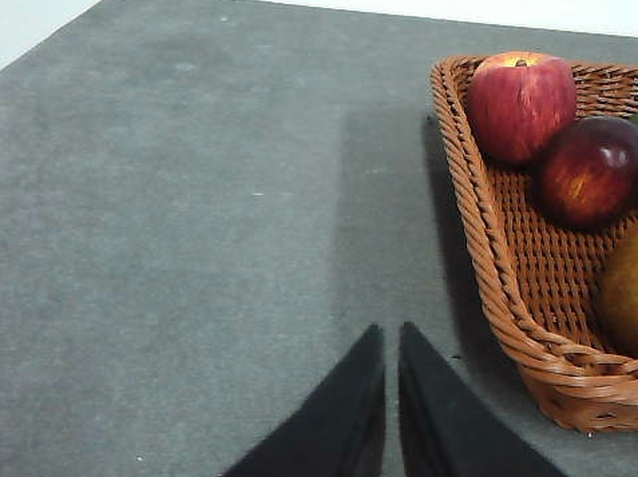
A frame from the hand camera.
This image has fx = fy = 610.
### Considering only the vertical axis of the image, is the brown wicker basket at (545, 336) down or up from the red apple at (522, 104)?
down

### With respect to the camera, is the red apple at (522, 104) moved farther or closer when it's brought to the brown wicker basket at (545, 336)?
closer

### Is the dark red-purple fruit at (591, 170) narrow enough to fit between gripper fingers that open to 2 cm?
no

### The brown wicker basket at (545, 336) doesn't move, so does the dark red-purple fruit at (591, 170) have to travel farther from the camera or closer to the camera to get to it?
closer

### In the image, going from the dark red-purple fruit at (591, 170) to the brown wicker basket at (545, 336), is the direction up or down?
down

